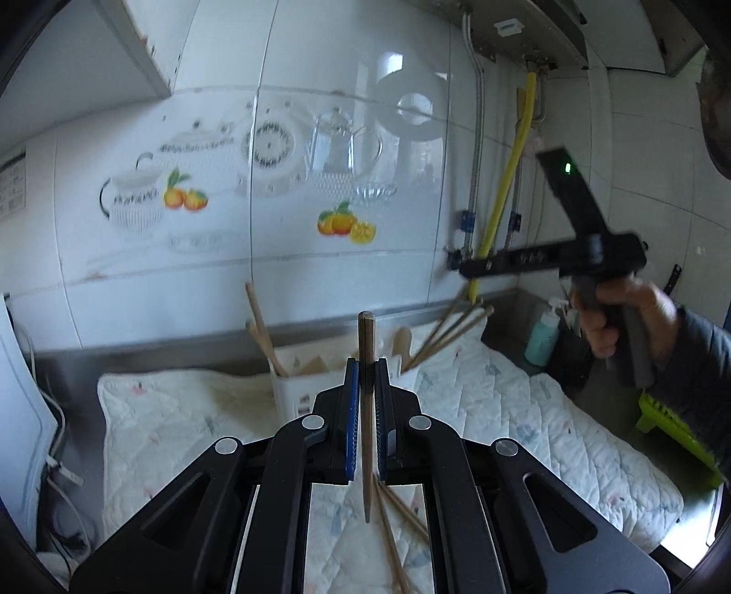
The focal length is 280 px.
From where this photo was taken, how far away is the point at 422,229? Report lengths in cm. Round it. 50
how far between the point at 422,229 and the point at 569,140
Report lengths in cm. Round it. 47
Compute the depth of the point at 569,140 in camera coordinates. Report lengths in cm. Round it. 47
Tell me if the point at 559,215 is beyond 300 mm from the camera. Yes
